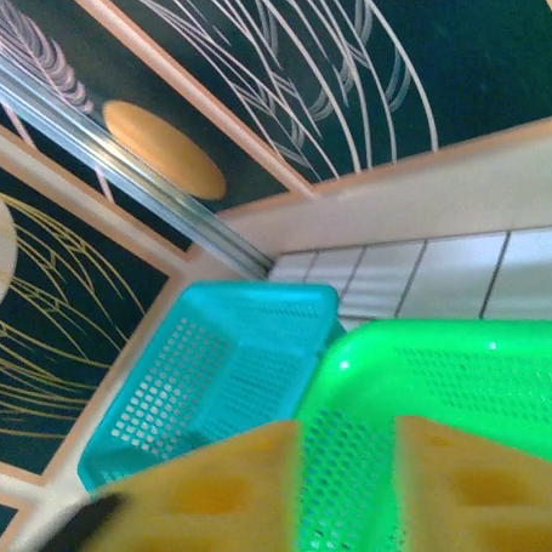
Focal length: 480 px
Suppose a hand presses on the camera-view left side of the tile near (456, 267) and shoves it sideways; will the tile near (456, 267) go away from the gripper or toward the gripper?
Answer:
Away from the gripper.
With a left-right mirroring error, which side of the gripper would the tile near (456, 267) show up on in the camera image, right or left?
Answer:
Left.
